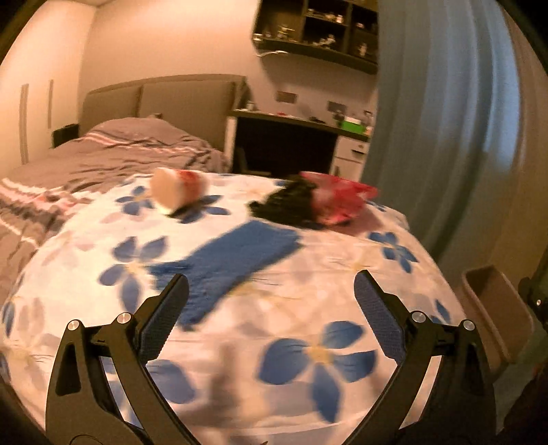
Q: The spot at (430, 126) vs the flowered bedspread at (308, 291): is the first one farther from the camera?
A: Yes.
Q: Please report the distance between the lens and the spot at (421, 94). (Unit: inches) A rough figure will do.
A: 26 in, roughly.
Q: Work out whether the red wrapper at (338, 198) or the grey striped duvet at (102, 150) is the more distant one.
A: The grey striped duvet is deeper.
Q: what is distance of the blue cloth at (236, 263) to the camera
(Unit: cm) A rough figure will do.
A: I'd say 20 cm.
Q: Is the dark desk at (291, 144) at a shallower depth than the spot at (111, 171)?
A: No.
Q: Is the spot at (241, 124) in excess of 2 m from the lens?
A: No.
